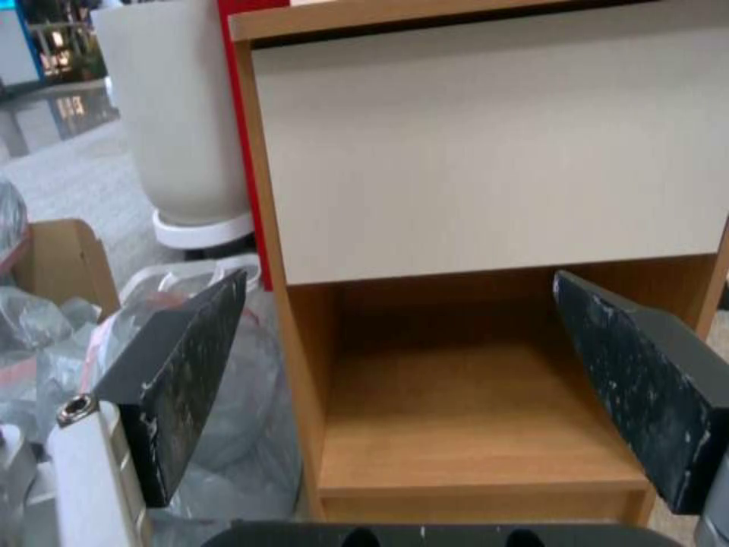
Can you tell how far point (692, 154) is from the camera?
Around 26.8 centimeters.

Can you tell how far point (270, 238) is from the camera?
Around 30.3 centimeters.

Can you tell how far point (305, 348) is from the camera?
Around 38.7 centimeters.

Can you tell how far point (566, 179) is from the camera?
Around 27.6 centimeters.

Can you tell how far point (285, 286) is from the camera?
Around 31.9 centimeters.

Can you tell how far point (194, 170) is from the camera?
Around 87.7 centimeters.

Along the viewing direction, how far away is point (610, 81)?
25.0 centimeters or so.

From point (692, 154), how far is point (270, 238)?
I get 31.6 centimeters.

